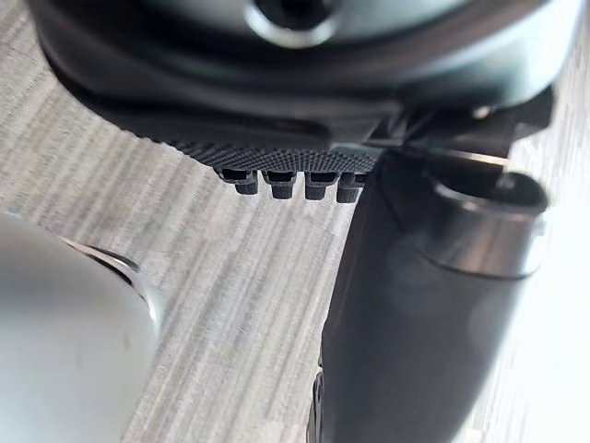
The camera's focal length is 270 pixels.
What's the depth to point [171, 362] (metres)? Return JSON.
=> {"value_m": 0.573}
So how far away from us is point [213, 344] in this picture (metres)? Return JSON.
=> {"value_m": 0.613}
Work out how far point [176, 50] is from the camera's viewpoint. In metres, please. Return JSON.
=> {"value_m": 0.040}
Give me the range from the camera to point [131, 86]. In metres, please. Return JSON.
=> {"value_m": 0.047}
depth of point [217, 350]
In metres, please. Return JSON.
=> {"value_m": 0.617}
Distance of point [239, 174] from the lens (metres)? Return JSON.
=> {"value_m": 0.120}
